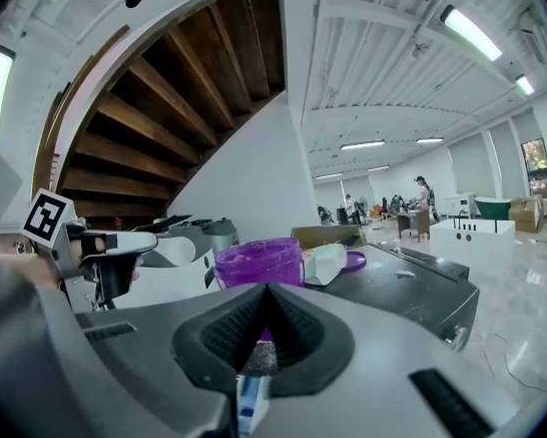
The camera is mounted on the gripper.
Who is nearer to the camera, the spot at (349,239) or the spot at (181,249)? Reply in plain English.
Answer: The spot at (181,249) is closer to the camera.
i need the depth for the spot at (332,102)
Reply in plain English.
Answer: The spot at (332,102) sits about 189.4 cm away.
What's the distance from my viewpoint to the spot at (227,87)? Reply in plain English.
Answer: Somewhere near 103.6 cm.
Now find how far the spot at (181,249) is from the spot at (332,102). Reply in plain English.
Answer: roughly 271.7 cm
